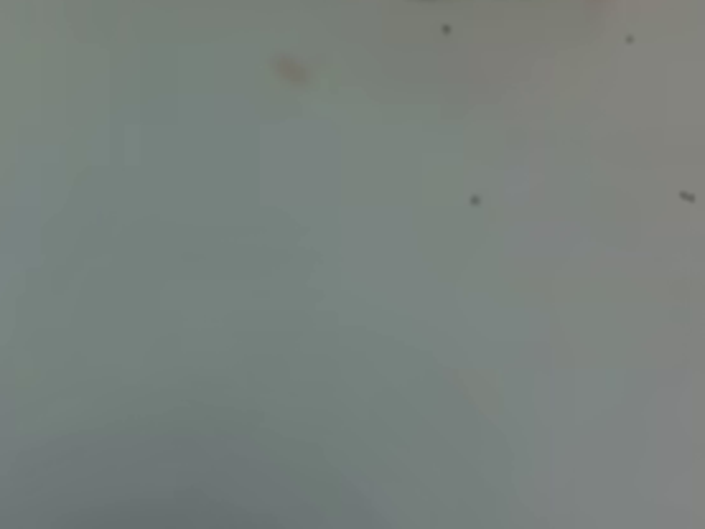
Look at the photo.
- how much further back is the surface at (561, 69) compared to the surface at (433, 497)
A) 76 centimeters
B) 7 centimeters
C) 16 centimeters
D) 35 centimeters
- B)
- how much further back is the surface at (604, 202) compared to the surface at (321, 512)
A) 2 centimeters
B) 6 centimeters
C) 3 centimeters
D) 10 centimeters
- B)
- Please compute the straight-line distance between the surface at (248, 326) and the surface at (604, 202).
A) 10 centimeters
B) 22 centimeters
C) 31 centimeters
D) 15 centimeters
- A)
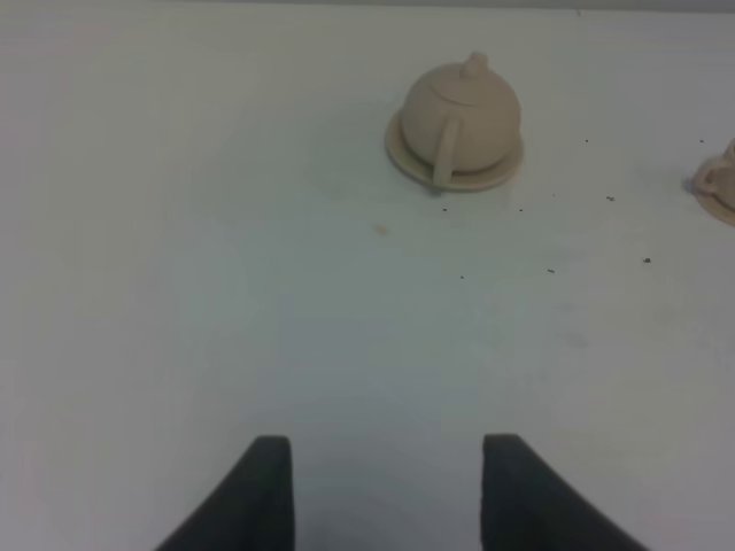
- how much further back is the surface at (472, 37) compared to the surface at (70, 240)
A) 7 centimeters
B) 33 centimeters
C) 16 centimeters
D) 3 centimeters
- C)
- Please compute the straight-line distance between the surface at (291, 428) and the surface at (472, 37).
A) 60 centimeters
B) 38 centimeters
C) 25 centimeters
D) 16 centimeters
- B)
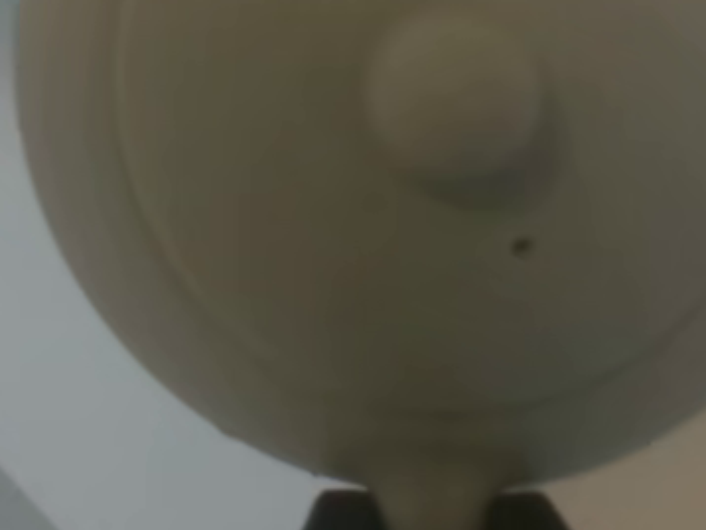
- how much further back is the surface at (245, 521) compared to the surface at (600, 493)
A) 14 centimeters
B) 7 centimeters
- B)
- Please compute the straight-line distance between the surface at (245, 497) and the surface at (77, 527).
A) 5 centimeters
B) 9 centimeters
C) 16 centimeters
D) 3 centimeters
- A)
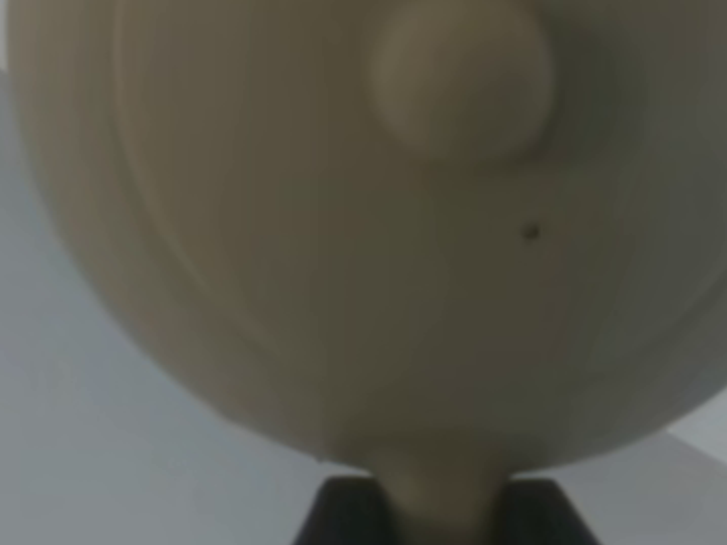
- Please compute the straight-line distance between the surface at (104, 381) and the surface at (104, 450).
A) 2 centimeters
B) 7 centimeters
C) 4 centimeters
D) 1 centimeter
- A)
